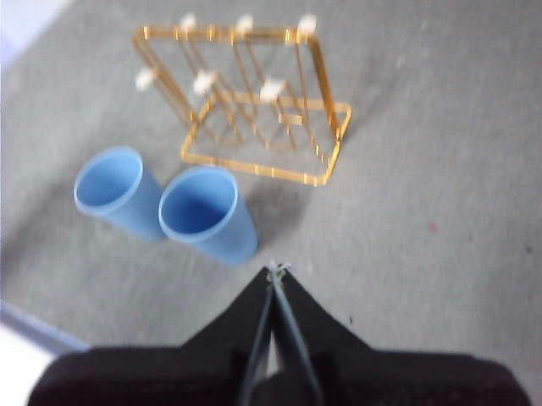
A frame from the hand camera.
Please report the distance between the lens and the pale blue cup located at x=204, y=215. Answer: Depth: 44.5 cm.
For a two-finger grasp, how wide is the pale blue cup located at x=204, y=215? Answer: Looks like 7.9 cm.
